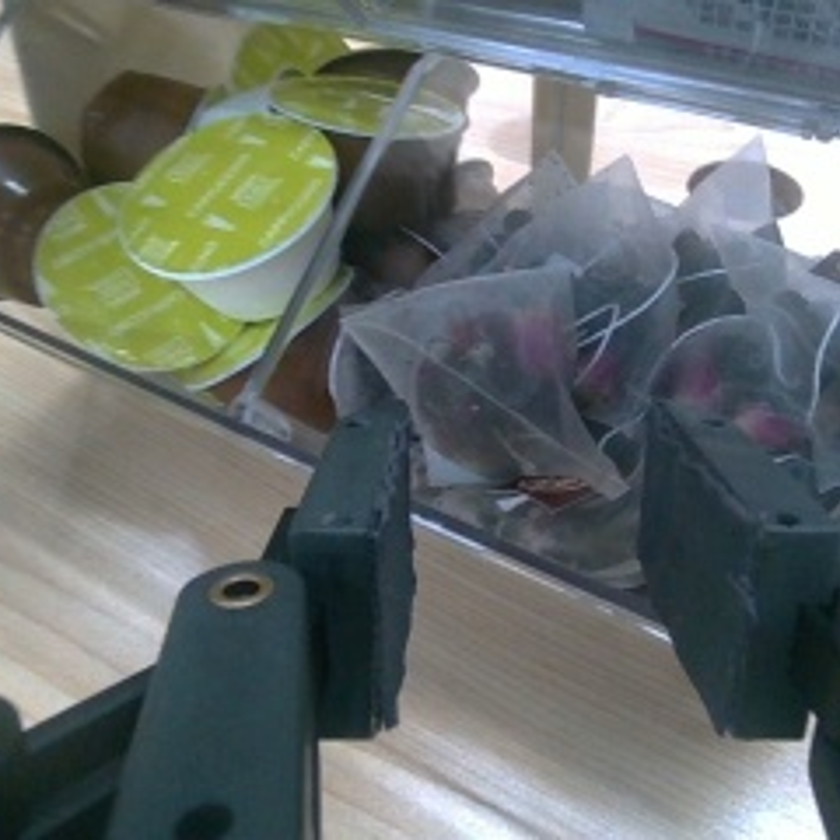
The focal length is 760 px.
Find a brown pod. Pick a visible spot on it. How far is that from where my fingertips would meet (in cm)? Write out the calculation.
Where the fingertips would meet: pixel (524, 463), depth ≈ 11.2 cm
Brown pod: pixel (138, 113), depth ≈ 22.3 cm
Ahead = object depth - fingertip depth = 22.3 - 11.2 = 11.1 cm
Right of the fingertips ≈ -10.5 cm
Down from the fingertips ≈ -9.6 cm
Straight-line distance = √(ahead² + right² + down²) = √(11.1² + (-10.5)² + (-9.6)²) = 18.0 cm
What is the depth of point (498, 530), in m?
0.135
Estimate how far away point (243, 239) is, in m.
0.169
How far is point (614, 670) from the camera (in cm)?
19.5
